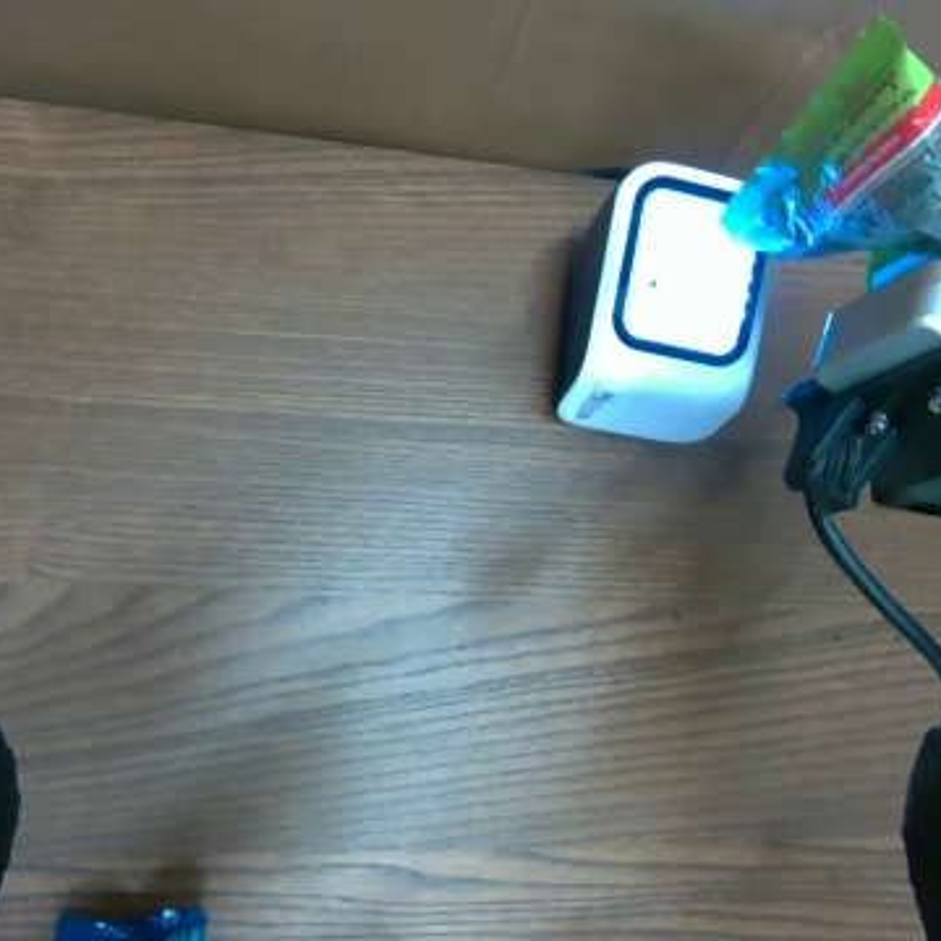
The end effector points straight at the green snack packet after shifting 15 centimetres to the right and 4 centimetres up.
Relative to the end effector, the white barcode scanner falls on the right.
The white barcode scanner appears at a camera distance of 42 centimetres.
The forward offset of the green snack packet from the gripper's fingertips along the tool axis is 23 centimetres.
